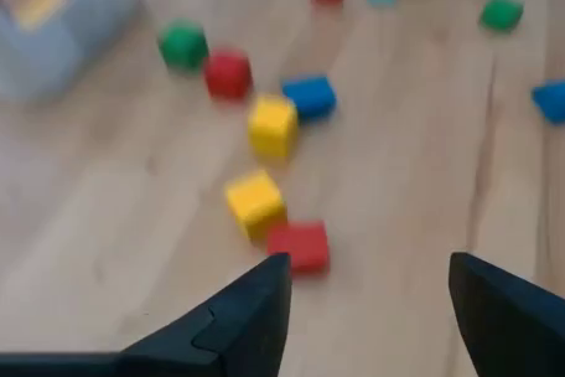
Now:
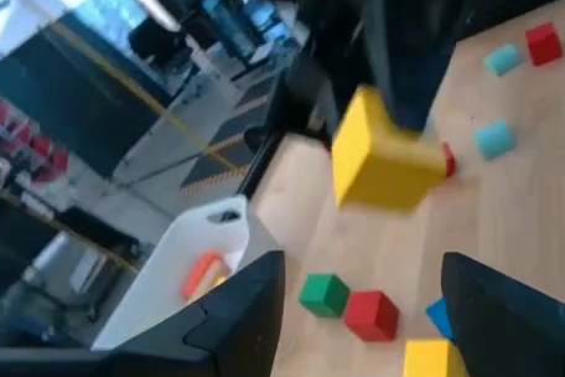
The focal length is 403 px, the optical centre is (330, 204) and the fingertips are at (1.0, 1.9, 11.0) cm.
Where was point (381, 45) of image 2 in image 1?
out of view
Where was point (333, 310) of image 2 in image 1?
[189, 60]
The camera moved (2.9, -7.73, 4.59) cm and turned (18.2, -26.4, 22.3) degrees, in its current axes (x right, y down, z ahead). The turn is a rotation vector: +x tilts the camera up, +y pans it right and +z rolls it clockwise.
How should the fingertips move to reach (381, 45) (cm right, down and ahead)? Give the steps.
Same point in image 1: out of view, so can't triangulate
Estimated depth ≈ 14.4 cm
Right of the camera = (x - centre x) × depth / focal length = (381 - 330) × 14.4 / 403 = 1.8 cm
Down from the camera = (y - centre y) × depth / focal length = (45 - 204) × 14.4 / 403 = -5.7 cm
Offset = (right, down, depth) - fingertips = (1.8, -5.7, 14.4) - (1.0, 1.9, 11.0) = (0.8, -7.6, 3.4) cm
Between the fingers? no
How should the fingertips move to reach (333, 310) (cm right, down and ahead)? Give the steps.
Same point in image 1: (189, 60)
Lens distortion: small
Without the rotation = (189, 60) rotated by (-18.2, 26.4, -22.3) degrees = (364, 220)
Parallax in y = 220 - 310 = -90 px
Pixels from centre = 220 - 204 = 16 px
Depth = (focal length × move down - pixels from centre × move ahead) / parallax = (403 × (-7.73) - 16 × 4.59) / (-90) = (-3115.19 - 73.44) / (-90) = -3188.63 / (-90) = 35.4 cm
Right of the camera = (x - centre x) × depth / focal length = (333 - 330) × 35.4 / 403 = 0.3 cm
Down from the camera = (y - centre y) × depth / focal length = (310 - 204) × 35.4 / 403 = 9.3 cm
Offset = (right, down, depth) - fingertips = (0.3, 9.3, 35.4) - (1.0, 1.9, 11.0) = (-0.7, 7.4, 24.4) cm
Between the fingers? no
